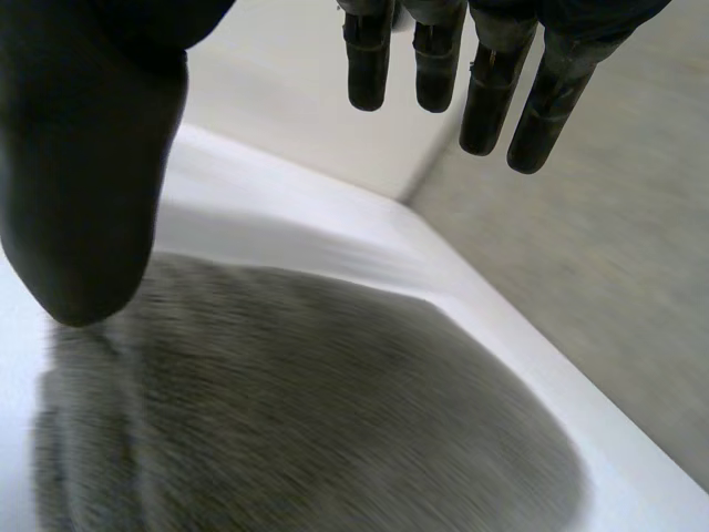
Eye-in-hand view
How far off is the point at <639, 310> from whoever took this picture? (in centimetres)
It's 57.0 cm away.
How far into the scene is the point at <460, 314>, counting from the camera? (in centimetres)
It's about 55.1 cm away.
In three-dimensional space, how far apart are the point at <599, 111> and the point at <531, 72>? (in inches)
6.0 in or so.
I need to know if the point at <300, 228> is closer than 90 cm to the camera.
yes
